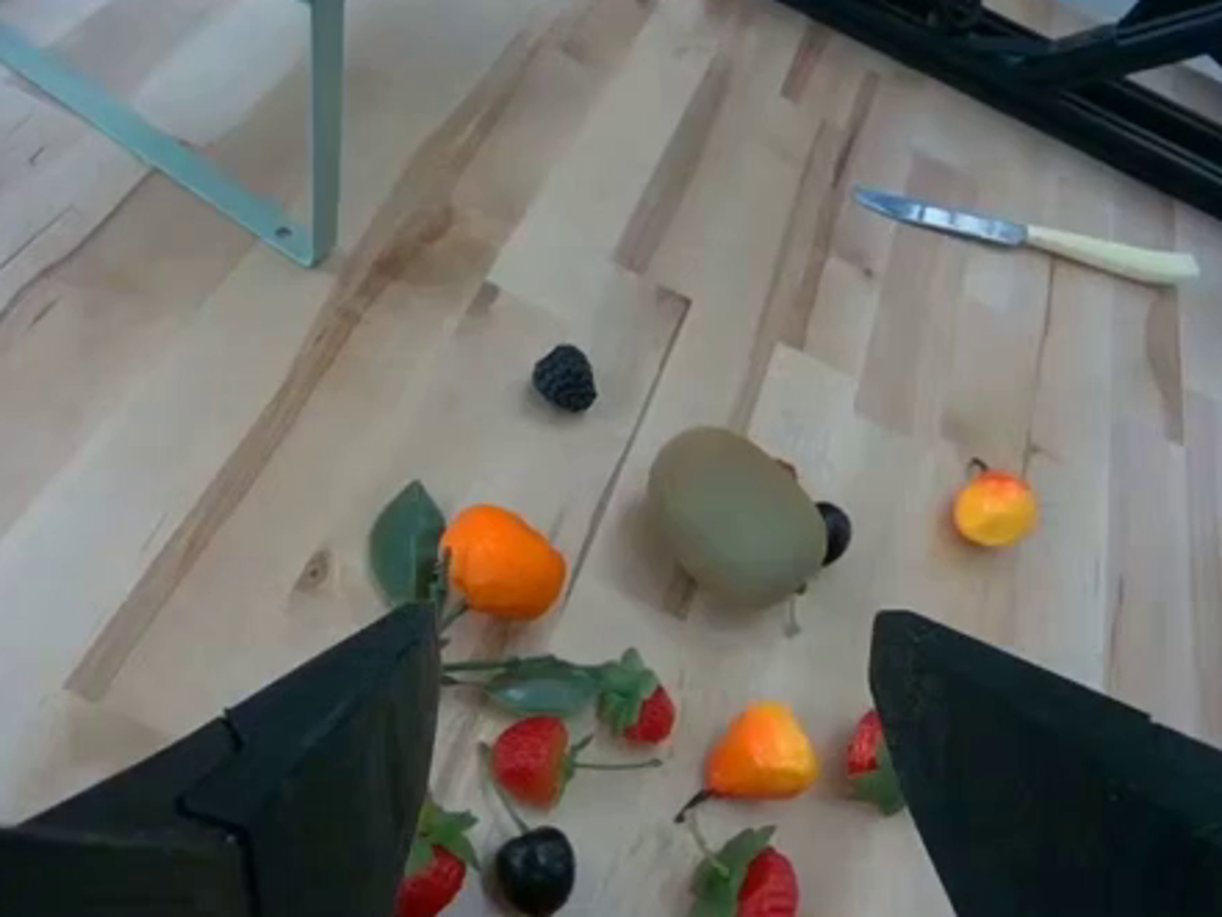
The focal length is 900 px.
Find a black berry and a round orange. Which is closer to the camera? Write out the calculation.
Black berry: at (561, 369), depth: about 35.6 cm
Round orange: at (505, 563), depth: about 28.5 cm
Comparison: 28.5 < 35.6
Closer: round orange
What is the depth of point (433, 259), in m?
0.387
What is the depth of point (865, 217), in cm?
48.1
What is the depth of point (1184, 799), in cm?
6.2
